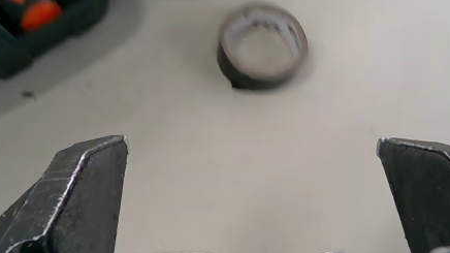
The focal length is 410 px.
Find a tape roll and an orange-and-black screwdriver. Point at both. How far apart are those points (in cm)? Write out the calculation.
Tape roll: pixel (263, 41), depth ≈ 20.8 cm
Orange-and-black screwdriver: pixel (27, 2), depth ≈ 20.3 cm
Gap across the image ≈ 12.1 cm
Depth gap = 20.8 - 20.3 = 0.5 cm
Total distance = √(gap across the image² + depth gap²) = √(12.1² + 0.5²) = 12.1 cm
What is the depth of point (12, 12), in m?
0.20
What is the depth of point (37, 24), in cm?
20.4
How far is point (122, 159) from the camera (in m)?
0.10
